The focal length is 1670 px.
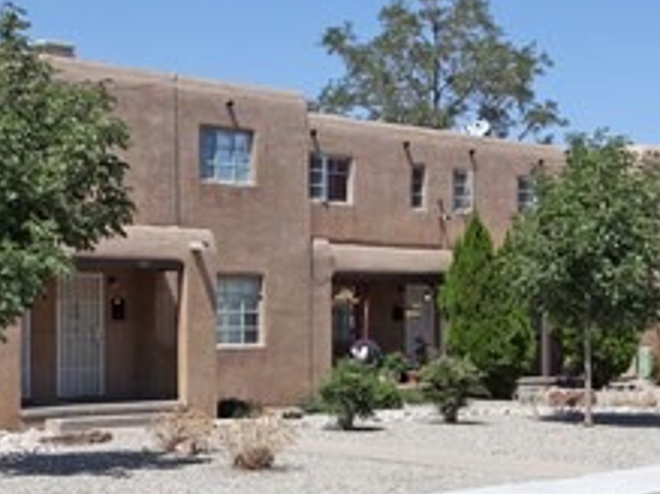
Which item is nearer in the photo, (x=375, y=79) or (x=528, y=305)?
(x=528, y=305)

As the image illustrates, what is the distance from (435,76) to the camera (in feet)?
236

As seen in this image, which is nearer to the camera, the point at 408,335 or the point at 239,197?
the point at 239,197

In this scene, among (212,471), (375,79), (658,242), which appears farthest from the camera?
(375,79)

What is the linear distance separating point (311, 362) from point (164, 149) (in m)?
5.29

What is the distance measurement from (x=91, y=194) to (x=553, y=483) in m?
6.34

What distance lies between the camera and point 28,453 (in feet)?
71.5

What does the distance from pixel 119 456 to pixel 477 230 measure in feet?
46.8

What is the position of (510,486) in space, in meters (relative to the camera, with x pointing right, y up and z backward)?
(1.94, -2.57, -18.10)

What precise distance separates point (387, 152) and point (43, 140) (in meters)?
17.2

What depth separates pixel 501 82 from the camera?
234 feet

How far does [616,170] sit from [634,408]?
6.35m

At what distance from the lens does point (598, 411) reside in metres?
30.4

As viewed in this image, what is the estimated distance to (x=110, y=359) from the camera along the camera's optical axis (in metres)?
28.4

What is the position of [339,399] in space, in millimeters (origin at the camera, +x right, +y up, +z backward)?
(135, -2345, -25916)

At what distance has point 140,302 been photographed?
2870cm

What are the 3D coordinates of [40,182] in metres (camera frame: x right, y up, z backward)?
(-3.22, 0.72, -18.48)

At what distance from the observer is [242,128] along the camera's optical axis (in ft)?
99.0

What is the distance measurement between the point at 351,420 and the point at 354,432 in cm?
37

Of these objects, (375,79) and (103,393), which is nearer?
(103,393)

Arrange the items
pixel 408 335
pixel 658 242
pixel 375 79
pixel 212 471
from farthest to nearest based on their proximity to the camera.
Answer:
pixel 375 79
pixel 408 335
pixel 658 242
pixel 212 471

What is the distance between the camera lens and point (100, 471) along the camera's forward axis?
64.2ft

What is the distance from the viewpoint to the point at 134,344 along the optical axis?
2870 centimetres
